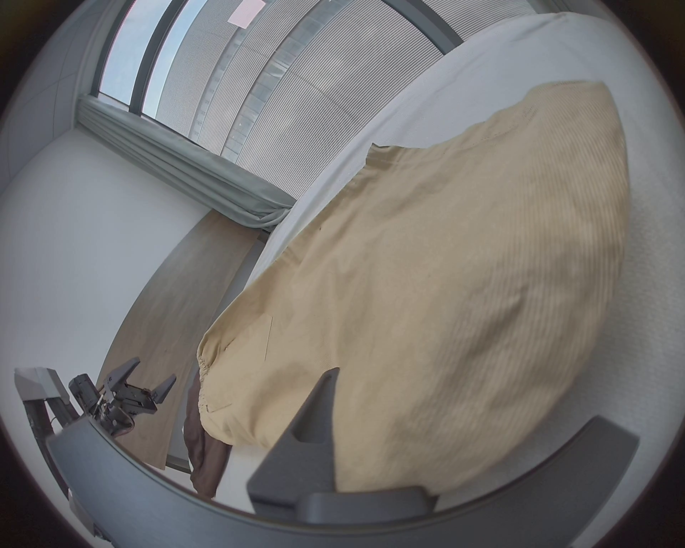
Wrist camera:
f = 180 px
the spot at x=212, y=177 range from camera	0.928 m
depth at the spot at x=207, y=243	0.952 m
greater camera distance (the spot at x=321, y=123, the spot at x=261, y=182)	the spot at x=261, y=182
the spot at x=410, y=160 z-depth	0.176 m
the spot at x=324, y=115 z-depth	0.825 m
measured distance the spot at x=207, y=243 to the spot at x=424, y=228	1.205 m
